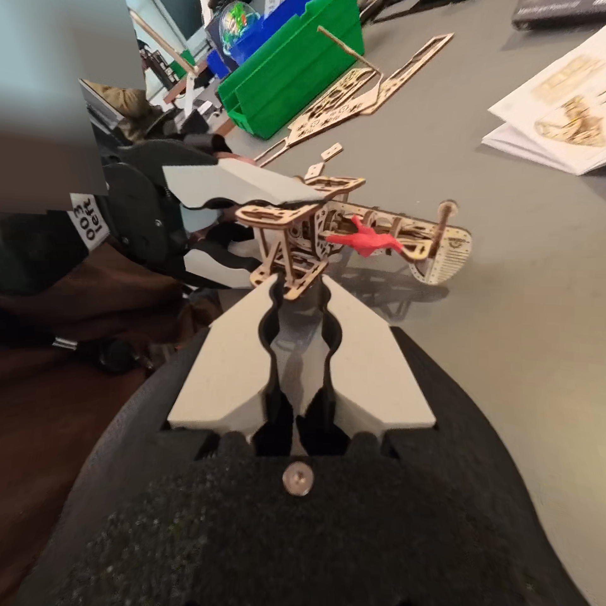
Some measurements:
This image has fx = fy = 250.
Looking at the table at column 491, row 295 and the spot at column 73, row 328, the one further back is the spot at column 73, row 328.
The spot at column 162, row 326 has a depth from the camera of 30.3 cm.
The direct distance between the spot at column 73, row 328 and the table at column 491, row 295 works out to 34.2 cm.
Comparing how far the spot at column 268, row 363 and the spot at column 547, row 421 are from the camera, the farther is the spot at column 547, row 421.
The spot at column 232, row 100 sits 63.3 cm from the camera.
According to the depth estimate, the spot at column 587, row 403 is 12.1 cm from the camera.
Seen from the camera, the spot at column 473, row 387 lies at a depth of 14.7 cm.
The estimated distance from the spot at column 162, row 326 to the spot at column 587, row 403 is 35.4 cm.
